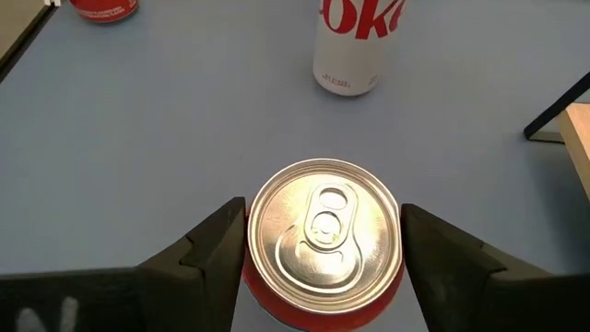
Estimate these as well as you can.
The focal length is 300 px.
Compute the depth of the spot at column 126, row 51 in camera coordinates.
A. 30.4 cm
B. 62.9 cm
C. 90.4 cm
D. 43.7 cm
A.

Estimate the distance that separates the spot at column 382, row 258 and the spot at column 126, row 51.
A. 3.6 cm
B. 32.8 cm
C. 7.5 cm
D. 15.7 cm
B.

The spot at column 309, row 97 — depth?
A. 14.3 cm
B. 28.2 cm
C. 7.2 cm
B.

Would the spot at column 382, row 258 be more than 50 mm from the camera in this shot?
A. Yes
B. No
A.

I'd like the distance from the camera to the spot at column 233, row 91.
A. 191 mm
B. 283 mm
B.

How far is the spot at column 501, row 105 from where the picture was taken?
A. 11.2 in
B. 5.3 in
A.

